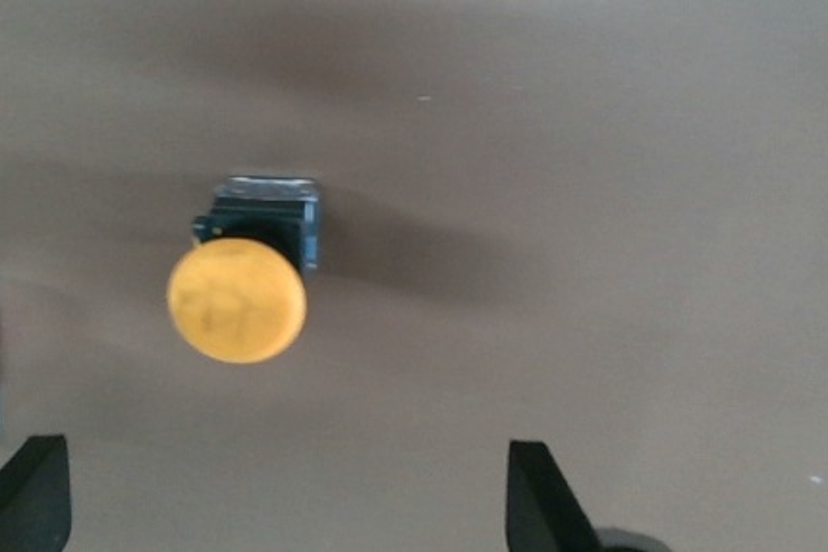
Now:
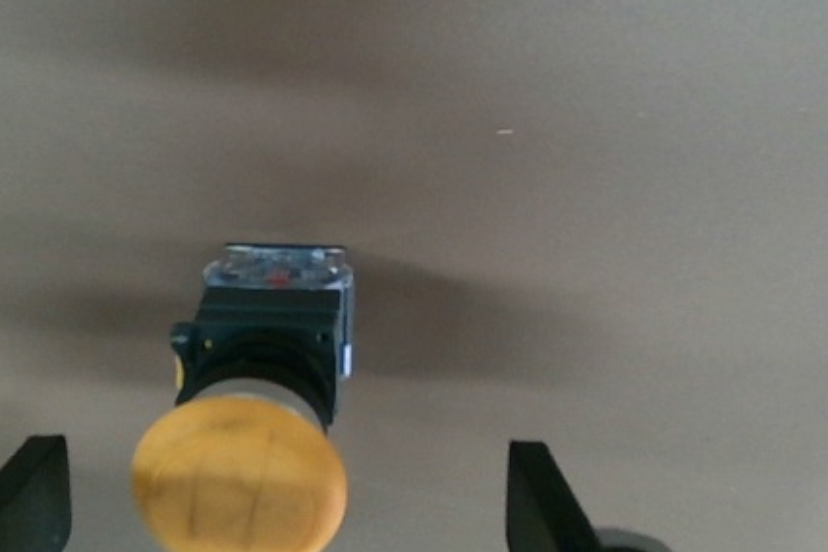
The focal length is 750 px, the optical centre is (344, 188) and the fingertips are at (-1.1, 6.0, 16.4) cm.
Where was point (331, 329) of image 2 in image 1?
[300, 222]
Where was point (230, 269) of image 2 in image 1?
[233, 189]
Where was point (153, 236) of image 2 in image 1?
[179, 171]
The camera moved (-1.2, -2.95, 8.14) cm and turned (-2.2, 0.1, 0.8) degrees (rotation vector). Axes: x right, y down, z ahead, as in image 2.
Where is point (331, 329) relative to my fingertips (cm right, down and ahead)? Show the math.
In image 1: (300, 222)
Lens distortion: small
With the camera's turn undone = (300, 222) rotated by (2.2, -0.1, -0.8) degrees = (299, 194)
Shift in y = 194 − 329 = -135 px
Pixels from centre = 194 − 188 = 6 px
Depth = (focal length × move down − pixels from centre × move ahead) / shift = (750 × (-2.95) − 6 × 8.14) / (-135) = (-2212.5 − 48.84) / (-135) = -2261.34 / (-135) = 16.8 cm
Right of the camera = (x − centre x) × depth / focal length = (331 − 344) × 16.8 / 750 = -0.3 cm
Down from the camera = (y − centre y) × depth / focal length = (329 − 188) × 16.8 / 750 = 3.2 cm
Offset = (right, down, depth) − fingertips = (-0.3, 3.2, 16.8) − (-1.1, 6.0, 16.4) = (0.8, -2.8, 0.4) cm
Is that point where the fingertips would close? no
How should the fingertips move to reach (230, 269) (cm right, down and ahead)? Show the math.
In image 1: (233, 189)
Lens distortion: small
With the camera's turn undone = (233, 189) rotated by (2.2, -0.1, -0.8) degrees = (231, 162)
Shift in y = 162 − 269 = -107 px
Pixels from centre = 162 − 188 = -26 px
Depth = (focal length × move down − pixels from centre × move ahead) / shift = (750 × (-2.95) − (-26) × 8.14) / (-107) = (-2212.5 − (-211.64)) / (-107) = -2000.86 / (-107) = 18.7 cm
Right of the camera = (x − centre x) × depth / focal length = (230 − 344) × 18.7 / 750 = -2.8 cm
Down from the camera = (y − centre y) × depth / focal length = (269 − 188) × 18.7 / 750 = 2.0 cm
Offset = (right, down, depth) − fingertips = (-2.8, 2.0, 18.7) − (-1.1, 6.0, 16.4) = (-1.7, -4.0, 2.3) cm
Is that point where the fingertips would close? no
